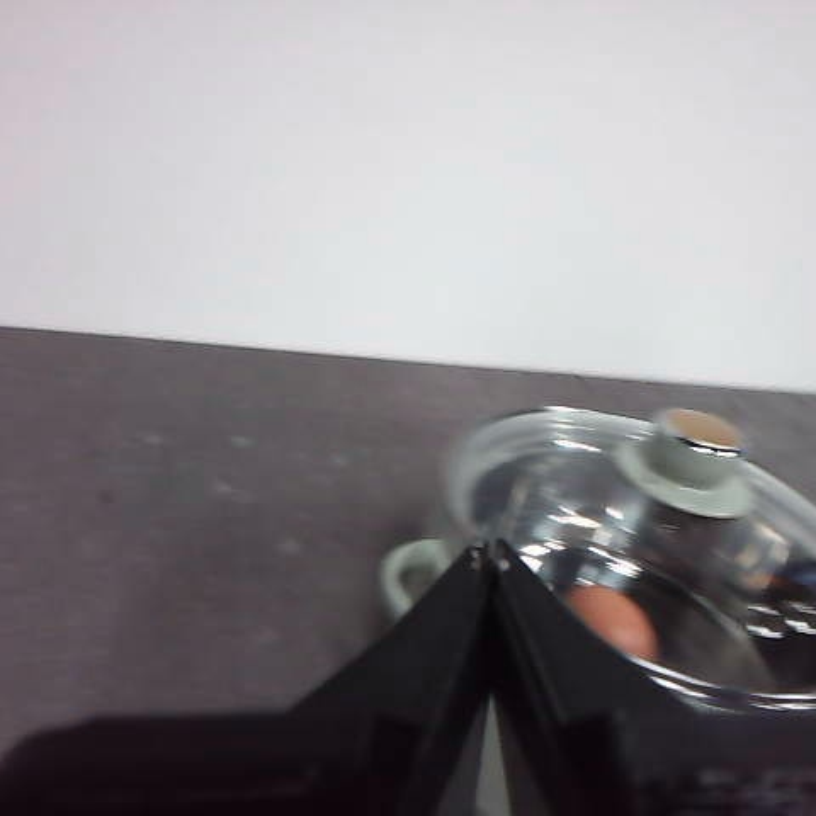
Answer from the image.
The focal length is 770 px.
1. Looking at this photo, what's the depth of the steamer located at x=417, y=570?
14.3 inches
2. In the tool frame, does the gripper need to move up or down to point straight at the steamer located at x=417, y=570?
down
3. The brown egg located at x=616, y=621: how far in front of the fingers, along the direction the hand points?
9.1 inches
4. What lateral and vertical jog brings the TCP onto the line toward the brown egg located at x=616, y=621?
2.7 inches to the right, 7.0 inches down
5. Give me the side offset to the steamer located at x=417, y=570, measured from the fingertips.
1.3 inches to the left
